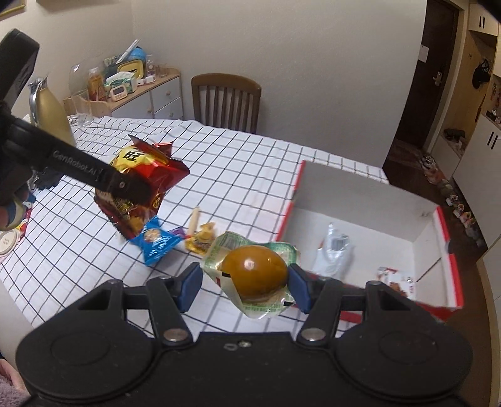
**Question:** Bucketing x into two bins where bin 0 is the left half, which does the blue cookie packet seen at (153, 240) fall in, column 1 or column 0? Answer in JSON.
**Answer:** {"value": "column 0"}

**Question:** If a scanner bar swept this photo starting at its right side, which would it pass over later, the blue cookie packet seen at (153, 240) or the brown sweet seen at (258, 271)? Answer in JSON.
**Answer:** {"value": "the blue cookie packet"}

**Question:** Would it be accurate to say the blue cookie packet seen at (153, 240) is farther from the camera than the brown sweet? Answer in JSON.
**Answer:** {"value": "yes"}

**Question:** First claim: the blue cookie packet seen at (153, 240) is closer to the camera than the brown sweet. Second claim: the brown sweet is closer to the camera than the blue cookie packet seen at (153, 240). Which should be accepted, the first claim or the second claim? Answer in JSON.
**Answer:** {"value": "the second claim"}

